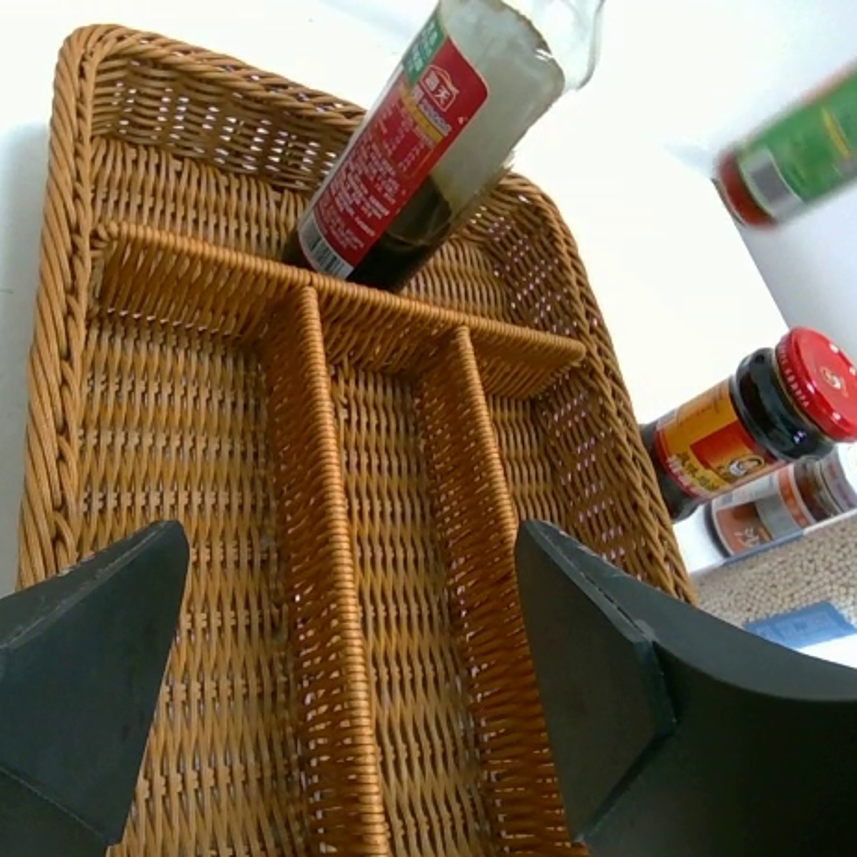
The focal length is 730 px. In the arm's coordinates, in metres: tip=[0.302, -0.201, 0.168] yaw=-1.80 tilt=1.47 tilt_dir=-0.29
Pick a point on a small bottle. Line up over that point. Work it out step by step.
Small bottle: at (796, 400)
Spot straight below the gripper: (149, 694)
Gap right in the picture ≈ 0.263 m
Gap up in the picture ≈ 0.151 m
Picture right, in the arm's axes = (cos(yaw), sin(yaw)) = (cos(-1.80), sin(-1.80)) = (-0.227, -0.974)
Picture up, in the arm's axes = (-sin(yaw), cos(yaw)) = (0.974, -0.227)
Move = gap right · picture right + gap up · picture up = 0.263 · (-0.227, -0.974) + 0.151 · (0.974, -0.227) = (0.087, -0.290) m
New position = tip + move = (0.302, -0.201) + (0.087, -0.290) = (0.389, -0.491) m
Distance to move = √(0.087² + (-0.290)²) = 0.303 m
Already lined up (within 0.02 m)? 0.303 ≥ 0.02, so no
